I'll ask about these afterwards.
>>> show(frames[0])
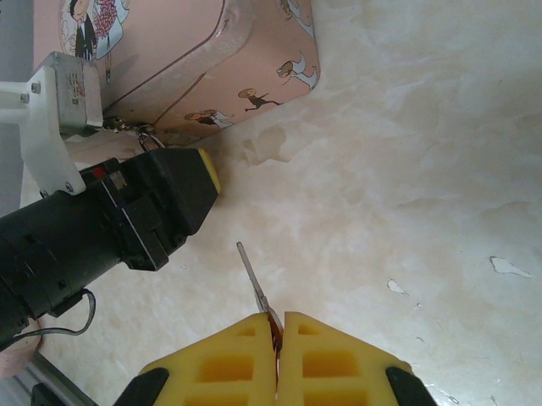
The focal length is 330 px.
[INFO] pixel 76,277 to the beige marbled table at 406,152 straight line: 19.0 centimetres
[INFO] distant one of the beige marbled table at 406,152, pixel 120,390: pixel 120,390
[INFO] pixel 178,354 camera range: 6.9 centimetres
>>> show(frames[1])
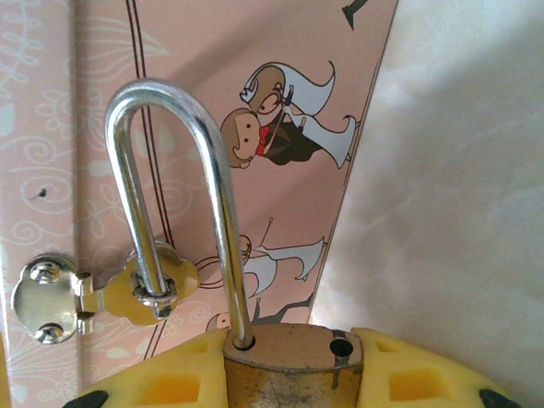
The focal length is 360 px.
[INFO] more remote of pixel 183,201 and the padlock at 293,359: pixel 183,201
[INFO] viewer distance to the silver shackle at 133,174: 8.5 centimetres
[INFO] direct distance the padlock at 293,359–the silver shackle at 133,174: 5.5 centimetres
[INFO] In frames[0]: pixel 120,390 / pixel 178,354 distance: 33.9 centimetres
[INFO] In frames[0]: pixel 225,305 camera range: 25.7 centimetres
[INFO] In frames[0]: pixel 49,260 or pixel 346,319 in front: pixel 49,260
